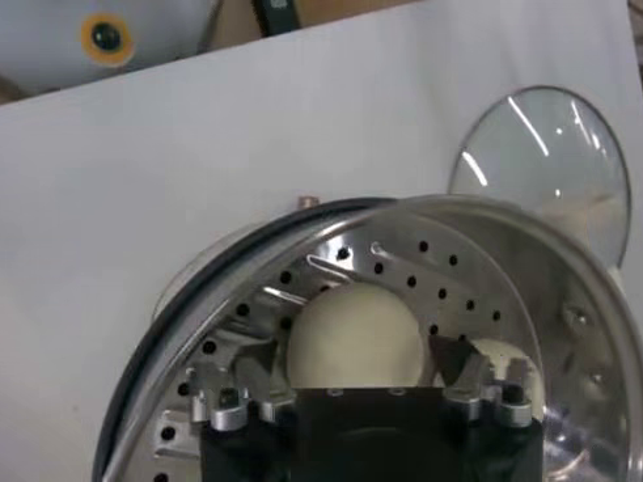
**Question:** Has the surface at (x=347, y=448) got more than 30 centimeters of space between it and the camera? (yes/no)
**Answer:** no

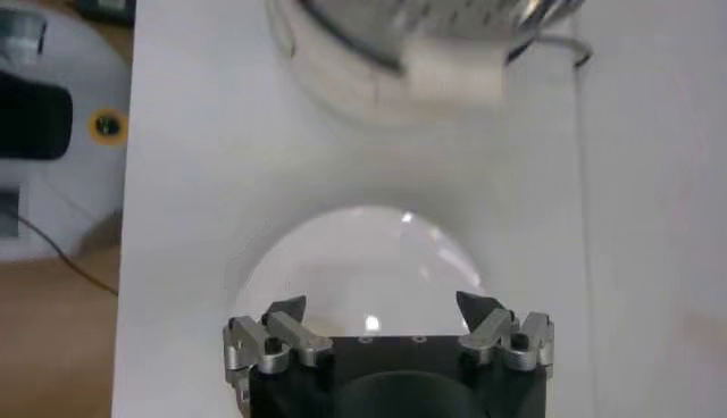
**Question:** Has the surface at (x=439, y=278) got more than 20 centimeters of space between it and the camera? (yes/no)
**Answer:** yes

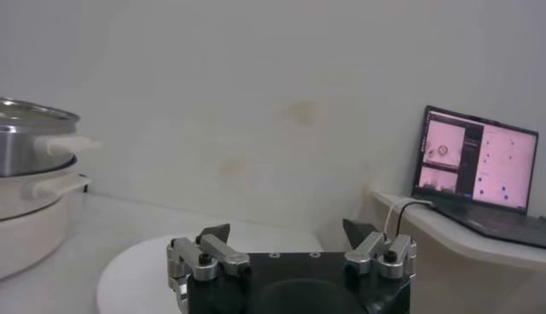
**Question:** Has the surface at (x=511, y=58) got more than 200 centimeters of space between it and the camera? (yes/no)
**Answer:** no

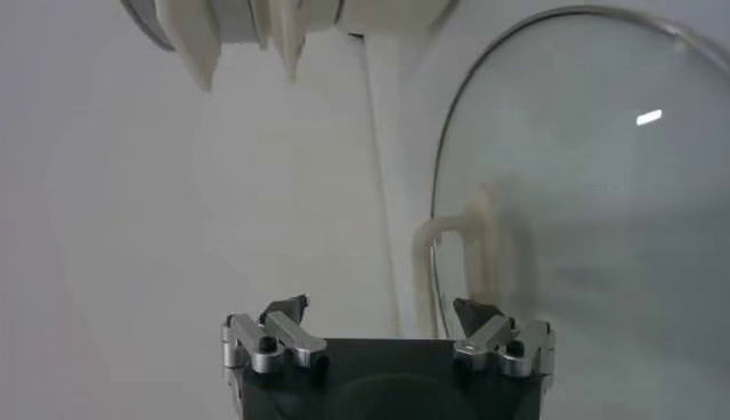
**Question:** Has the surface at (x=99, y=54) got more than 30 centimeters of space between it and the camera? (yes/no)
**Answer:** yes

